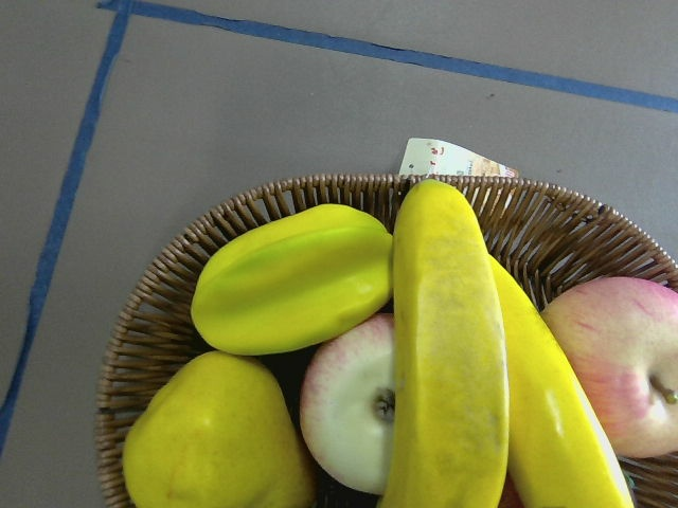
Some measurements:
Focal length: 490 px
- Find the depth of the surface at (x=514, y=202).
A) 116 millimetres
B) 176 millimetres
C) 77 millimetres
D) 265 millimetres
- D
- Compare the surface at (x=255, y=407) with the surface at (x=254, y=228): which one is closer to the camera?
A) the surface at (x=255, y=407)
B) the surface at (x=254, y=228)
- A
- Which of these is closer to the viewer: the surface at (x=303, y=477) or the surface at (x=23, y=427)?
A) the surface at (x=303, y=477)
B) the surface at (x=23, y=427)
- A
- What's the distance between the surface at (x=23, y=427) and the surface at (x=255, y=407)?
A) 150 millimetres
B) 84 millimetres
C) 269 millimetres
- A
- What's the depth to the surface at (x=359, y=324)?
A) 221 millimetres
B) 407 millimetres
C) 120 millimetres
D) 65 millimetres
- A
- Estimate how far from the lens the surface at (x=24, y=210) is.
A) 286 millimetres
B) 148 millimetres
- A
- How far does the surface at (x=303, y=477) sit from the surface at (x=24, y=210)?
A) 110 millimetres
B) 220 millimetres
- B
